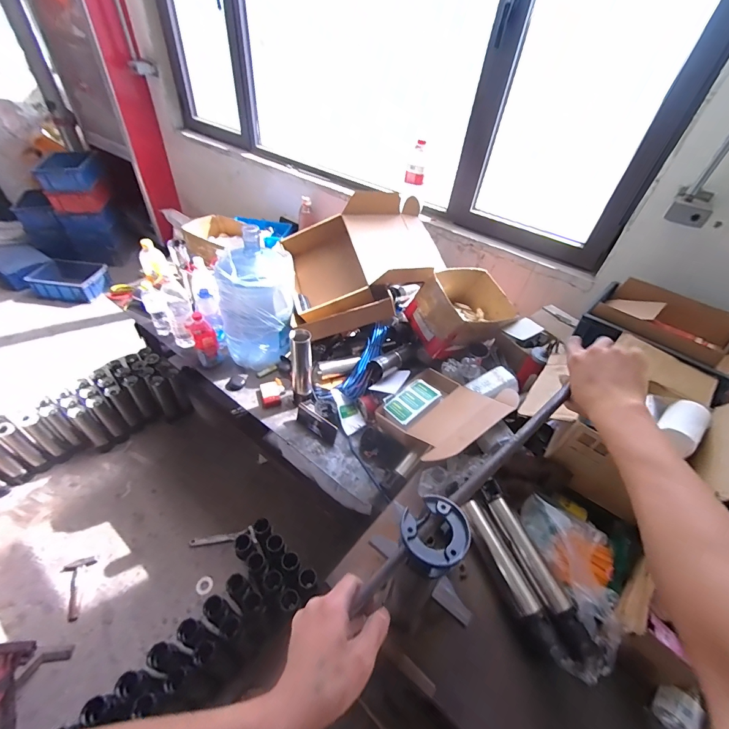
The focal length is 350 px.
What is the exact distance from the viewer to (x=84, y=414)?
1.587 m

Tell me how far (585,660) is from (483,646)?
199 mm

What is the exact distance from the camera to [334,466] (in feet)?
3.588

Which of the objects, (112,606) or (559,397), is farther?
(112,606)

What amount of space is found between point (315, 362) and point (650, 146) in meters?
1.316

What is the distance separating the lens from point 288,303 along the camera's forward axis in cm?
126.6

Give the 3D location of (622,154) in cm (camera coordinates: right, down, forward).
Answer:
(89.9, -73.2, 122.4)

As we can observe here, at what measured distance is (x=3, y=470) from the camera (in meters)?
1.593

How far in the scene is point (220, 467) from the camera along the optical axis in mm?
1732

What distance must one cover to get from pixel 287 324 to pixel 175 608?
116.5 cm

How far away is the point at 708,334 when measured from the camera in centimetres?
108.6

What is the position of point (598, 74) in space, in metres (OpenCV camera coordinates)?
(0.791, -0.979, 1.183)

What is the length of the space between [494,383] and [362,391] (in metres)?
0.432

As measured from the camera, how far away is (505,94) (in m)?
1.322

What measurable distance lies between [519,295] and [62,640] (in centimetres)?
219.2

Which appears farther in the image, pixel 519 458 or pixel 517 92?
pixel 517 92

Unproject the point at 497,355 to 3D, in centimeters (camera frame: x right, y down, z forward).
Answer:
(47.0, -3.1, 124.2)

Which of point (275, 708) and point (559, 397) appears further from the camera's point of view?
point (559, 397)

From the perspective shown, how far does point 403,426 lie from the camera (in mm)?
1070

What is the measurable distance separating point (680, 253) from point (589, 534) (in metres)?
1.010

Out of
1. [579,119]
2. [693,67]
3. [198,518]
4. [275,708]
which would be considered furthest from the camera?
[198,518]

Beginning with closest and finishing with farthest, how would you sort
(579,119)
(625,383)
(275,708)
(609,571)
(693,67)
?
(275,708) < (625,383) < (609,571) < (693,67) < (579,119)

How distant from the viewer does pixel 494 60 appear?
49.15 inches
